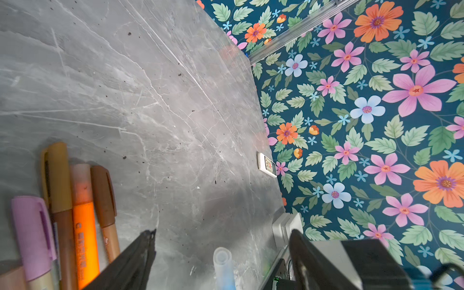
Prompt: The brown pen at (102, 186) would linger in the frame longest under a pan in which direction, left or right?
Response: Left

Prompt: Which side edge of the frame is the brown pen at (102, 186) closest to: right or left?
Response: Left

